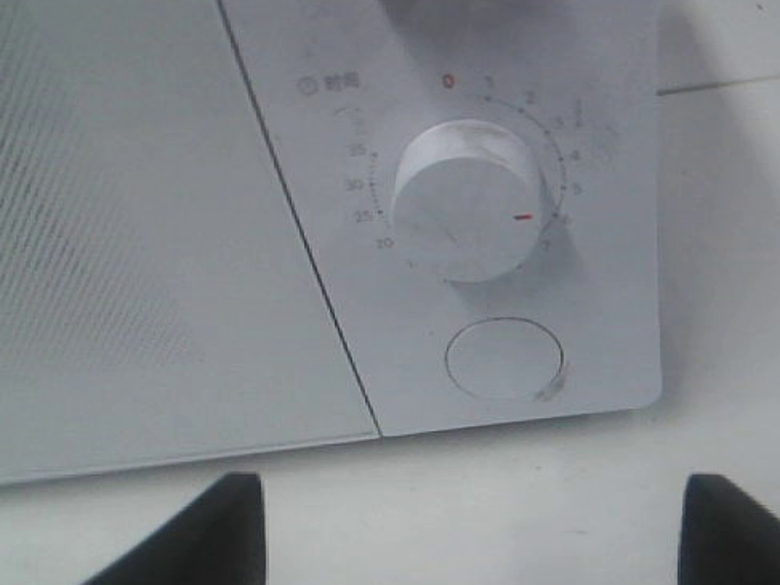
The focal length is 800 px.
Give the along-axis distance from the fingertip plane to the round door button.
About 11.8 centimeters

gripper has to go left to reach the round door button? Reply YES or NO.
NO

